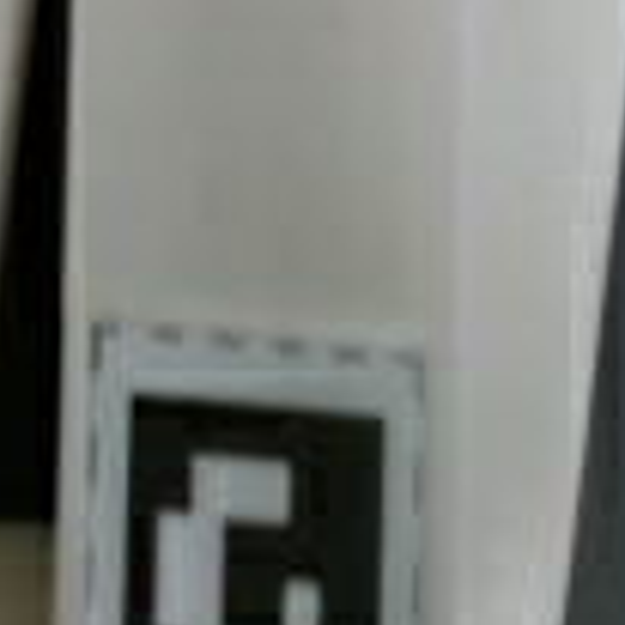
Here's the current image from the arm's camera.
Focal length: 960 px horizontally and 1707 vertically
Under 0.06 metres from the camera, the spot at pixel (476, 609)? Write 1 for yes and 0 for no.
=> 0
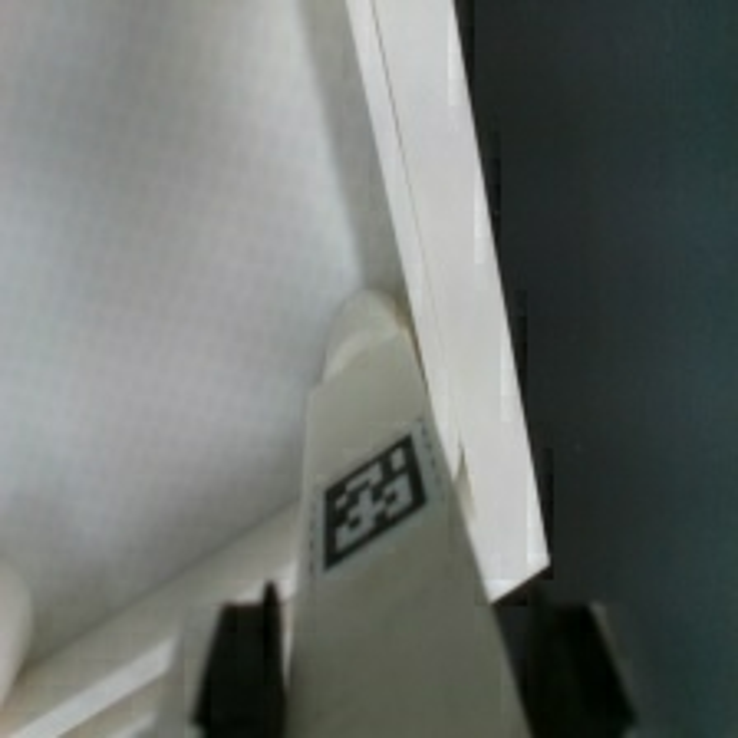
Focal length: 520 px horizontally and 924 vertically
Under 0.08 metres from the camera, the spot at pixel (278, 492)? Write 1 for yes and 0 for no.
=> 0
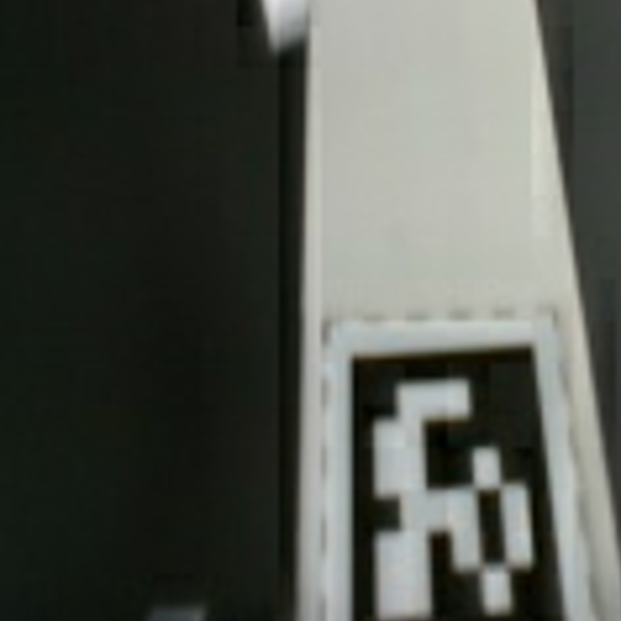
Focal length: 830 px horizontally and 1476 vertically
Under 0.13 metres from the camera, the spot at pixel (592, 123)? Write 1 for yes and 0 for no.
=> 0
